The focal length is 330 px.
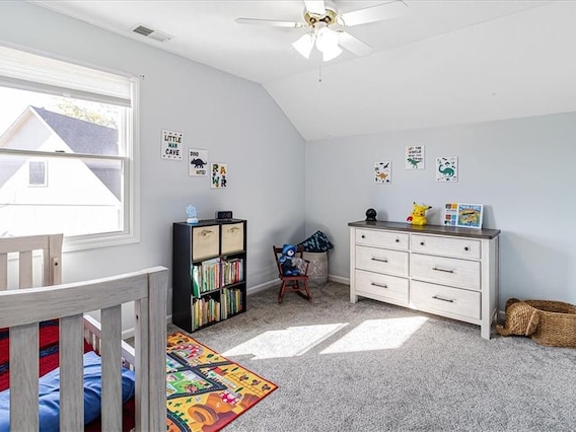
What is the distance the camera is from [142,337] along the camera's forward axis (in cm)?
93

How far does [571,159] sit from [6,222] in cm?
438

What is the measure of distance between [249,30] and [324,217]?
252cm

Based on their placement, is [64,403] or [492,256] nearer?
[64,403]

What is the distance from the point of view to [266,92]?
13.0 feet

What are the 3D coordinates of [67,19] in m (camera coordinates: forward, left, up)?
(2.43, 1.58, 1.41)

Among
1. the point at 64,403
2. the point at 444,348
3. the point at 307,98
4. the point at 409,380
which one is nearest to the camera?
the point at 64,403

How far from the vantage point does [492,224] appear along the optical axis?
10.5 ft

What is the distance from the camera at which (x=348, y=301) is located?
363cm

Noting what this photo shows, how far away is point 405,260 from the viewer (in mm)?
3205

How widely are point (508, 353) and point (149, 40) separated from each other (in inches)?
149

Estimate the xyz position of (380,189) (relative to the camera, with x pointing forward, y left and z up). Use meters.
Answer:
(3.94, -1.11, 0.32)

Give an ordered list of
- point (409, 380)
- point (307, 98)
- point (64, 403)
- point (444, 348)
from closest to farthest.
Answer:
point (64, 403) < point (409, 380) < point (444, 348) < point (307, 98)

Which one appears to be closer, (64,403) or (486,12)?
(64,403)

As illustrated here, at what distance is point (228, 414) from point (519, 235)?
291 centimetres

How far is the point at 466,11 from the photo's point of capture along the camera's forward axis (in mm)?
2231

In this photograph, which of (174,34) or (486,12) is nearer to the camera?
(486,12)

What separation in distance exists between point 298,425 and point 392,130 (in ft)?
10.3

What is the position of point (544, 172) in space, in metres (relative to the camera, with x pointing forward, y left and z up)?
(2.89, -2.29, 0.38)

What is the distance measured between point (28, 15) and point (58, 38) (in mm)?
184

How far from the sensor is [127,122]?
282cm

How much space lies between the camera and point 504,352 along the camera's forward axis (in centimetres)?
248

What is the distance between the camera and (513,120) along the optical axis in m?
3.03
